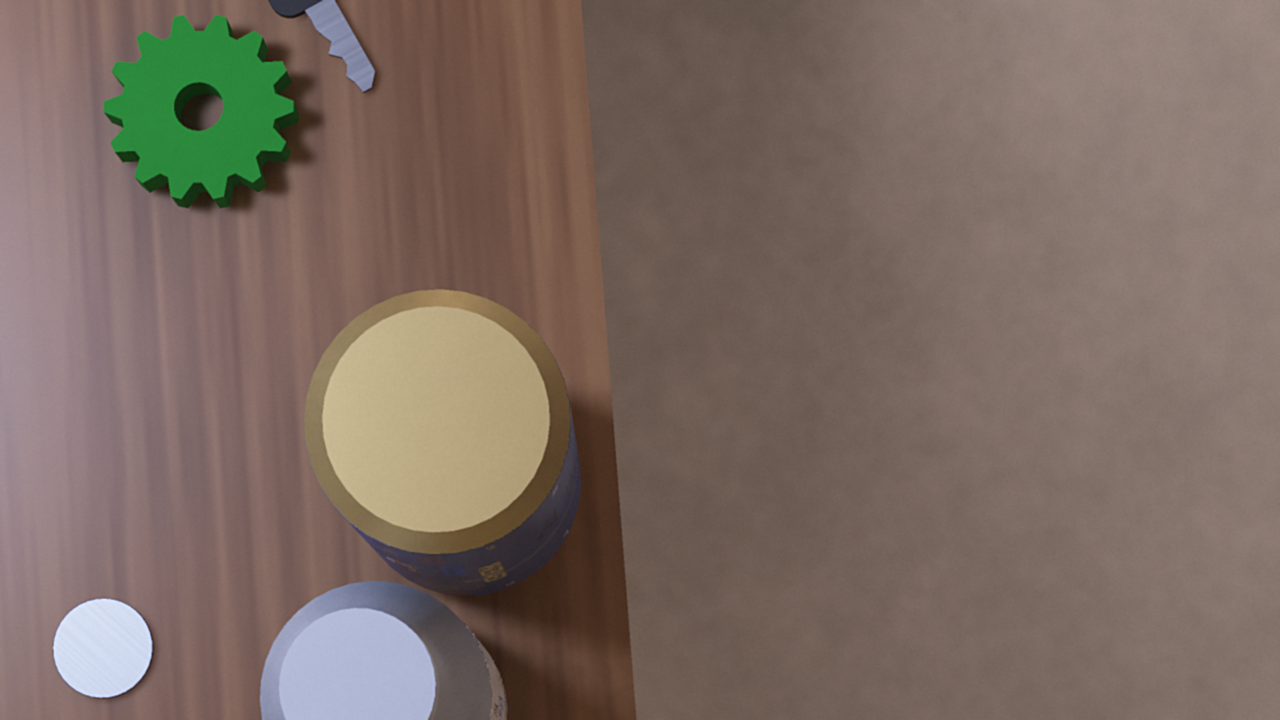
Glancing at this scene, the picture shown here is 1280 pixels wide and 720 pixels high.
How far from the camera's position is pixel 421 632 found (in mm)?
715

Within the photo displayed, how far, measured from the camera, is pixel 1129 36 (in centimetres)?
168.3

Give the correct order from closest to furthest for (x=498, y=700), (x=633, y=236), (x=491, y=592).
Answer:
(x=498, y=700)
(x=491, y=592)
(x=633, y=236)

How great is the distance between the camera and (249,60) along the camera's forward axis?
2.769ft

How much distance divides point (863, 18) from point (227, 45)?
86.8cm

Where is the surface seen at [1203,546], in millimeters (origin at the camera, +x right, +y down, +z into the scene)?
(259, 86, 1652)

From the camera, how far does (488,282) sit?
0.85 metres

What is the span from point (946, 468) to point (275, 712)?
958 mm

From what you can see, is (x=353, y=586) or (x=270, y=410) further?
(x=270, y=410)

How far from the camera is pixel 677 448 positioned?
1.66m

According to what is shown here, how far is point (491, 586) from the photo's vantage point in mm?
817

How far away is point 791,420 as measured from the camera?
1.66m

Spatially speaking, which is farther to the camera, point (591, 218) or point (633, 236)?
point (633, 236)

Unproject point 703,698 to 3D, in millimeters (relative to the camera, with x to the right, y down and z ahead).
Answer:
(29, 155, 1643)

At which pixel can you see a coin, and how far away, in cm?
(103,648), 83.7 cm

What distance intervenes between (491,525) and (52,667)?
17.2 cm

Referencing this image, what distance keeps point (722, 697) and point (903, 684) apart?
83 mm

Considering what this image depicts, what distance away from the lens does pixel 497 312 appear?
0.72m
